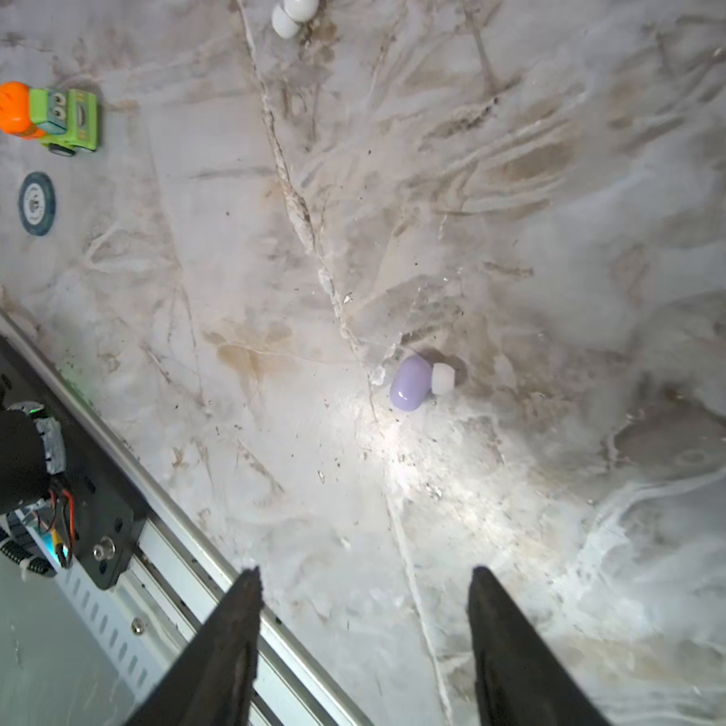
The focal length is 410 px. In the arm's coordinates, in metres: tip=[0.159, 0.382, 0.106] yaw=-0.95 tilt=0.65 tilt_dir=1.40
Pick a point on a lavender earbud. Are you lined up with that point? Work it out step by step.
Lavender earbud: at (409, 385)
Where the gripper would land if lowered straight down: (456, 483)
Gap right in the image ≈ -0.016 m
Gap up in the image ≈ 0.040 m
Image right, in the arm's axes = (cos(yaw), sin(yaw)) = (cos(-0.95), sin(-0.95)) = (0.582, -0.813)
Image up, in the arm's axes = (-sin(yaw), cos(yaw)) = (0.813, 0.582)
Move = gap right × image right + gap up × image up = -0.016 × (0.582, -0.813) + 0.040 × (0.813, 0.582) = (0.023, 0.036) m
New position = tip + move = (0.159, 0.382) + (0.023, 0.036) = (0.182, 0.418) m
Length of the move = √(0.023² + 0.036²) = 0.043 m
Lined up (within 0.02 m)? 0.043 ≥ 0.02, so no
